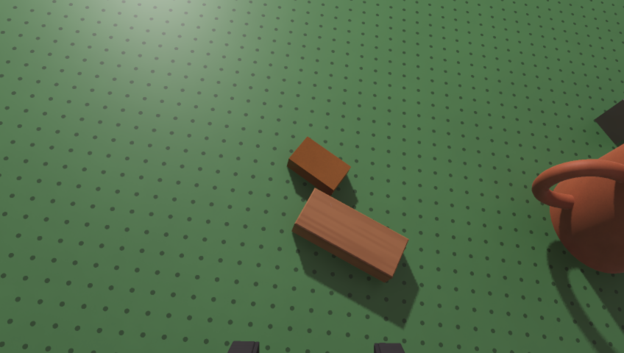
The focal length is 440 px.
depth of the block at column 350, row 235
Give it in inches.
approximately 10.5 in
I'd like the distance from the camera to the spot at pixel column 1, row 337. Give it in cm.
approximately 23.1 cm
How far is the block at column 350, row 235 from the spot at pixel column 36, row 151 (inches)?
approximately 7.9 in
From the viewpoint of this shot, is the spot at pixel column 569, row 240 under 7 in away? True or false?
false
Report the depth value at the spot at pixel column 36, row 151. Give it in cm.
approximately 27.3 cm
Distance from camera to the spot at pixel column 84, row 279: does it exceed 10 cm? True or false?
true
